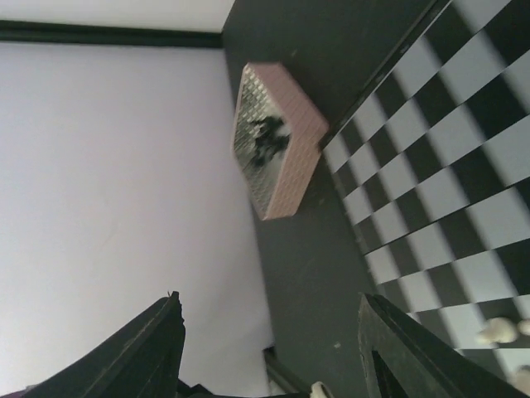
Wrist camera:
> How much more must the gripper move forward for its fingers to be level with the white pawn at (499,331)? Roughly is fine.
about 8 centimetres
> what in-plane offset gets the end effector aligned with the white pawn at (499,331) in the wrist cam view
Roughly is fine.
right: 15 centimetres; down: 10 centimetres
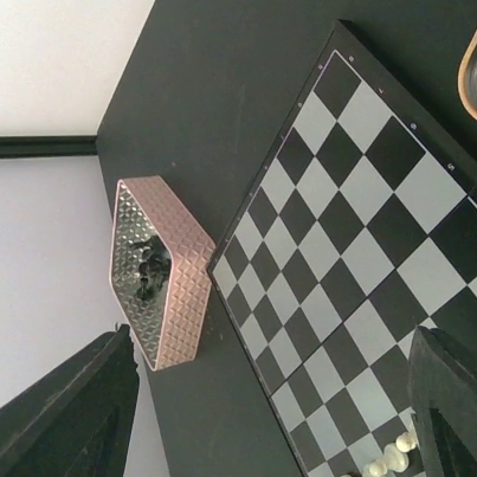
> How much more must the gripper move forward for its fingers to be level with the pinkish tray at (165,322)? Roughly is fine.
about 30 centimetres
